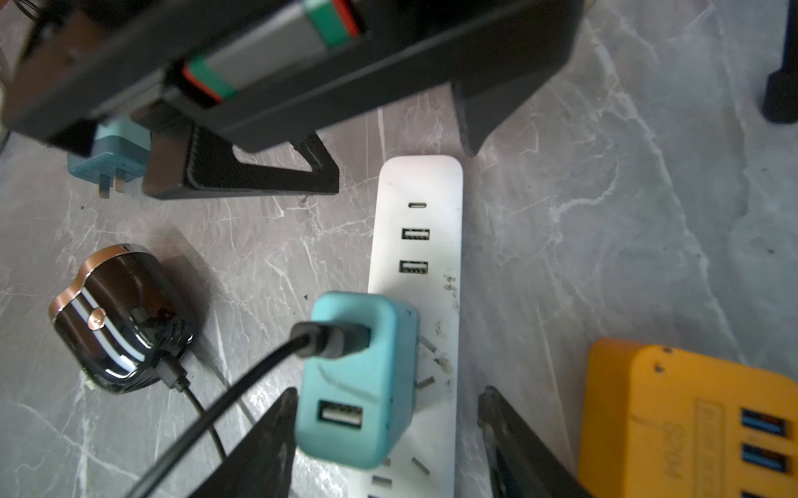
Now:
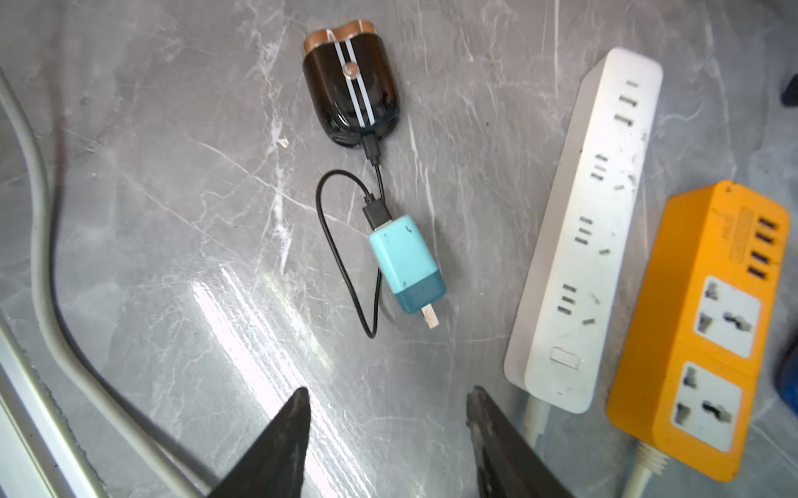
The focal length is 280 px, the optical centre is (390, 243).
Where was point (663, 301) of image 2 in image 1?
out of view
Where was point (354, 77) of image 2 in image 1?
[103, 324]
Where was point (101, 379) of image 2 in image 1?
out of view
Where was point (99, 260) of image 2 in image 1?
out of view
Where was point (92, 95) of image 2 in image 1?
out of view
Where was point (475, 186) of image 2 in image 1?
hidden
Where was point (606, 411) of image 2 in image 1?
out of view
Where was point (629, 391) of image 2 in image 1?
out of view
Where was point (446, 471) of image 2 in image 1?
out of view
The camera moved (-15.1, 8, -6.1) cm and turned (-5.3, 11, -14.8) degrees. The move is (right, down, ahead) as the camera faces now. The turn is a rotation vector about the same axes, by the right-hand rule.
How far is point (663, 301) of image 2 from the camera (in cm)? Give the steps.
Match in image 1: out of view, so can't triangulate
Depth ≈ 17.5 cm
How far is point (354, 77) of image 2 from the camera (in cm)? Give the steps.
Match in image 1: (103, 324)
Lens distortion: small, but non-square pixels can throw off triangulation
Depth ≈ 17.2 cm
